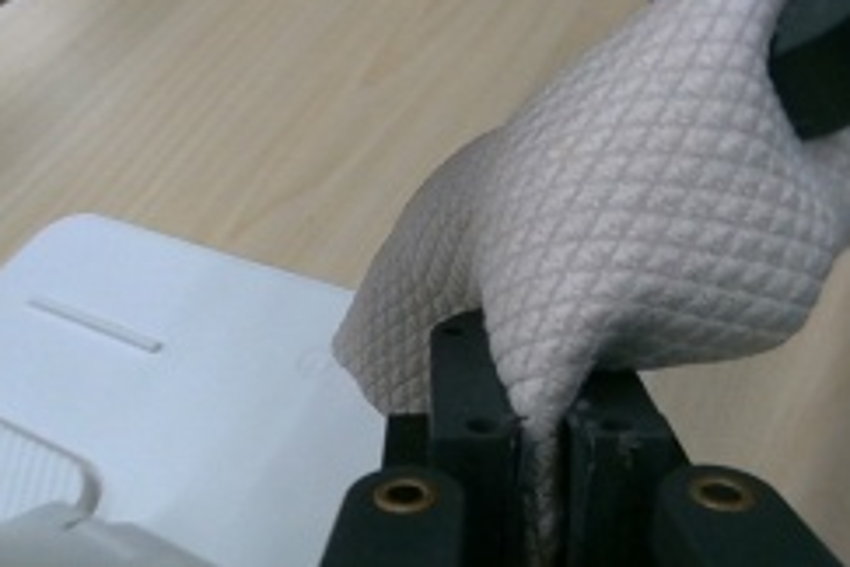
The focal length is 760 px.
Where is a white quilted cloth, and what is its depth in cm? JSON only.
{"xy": [638, 222], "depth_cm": 8.1}
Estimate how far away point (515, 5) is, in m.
0.319
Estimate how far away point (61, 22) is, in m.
0.379
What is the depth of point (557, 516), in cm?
8.7
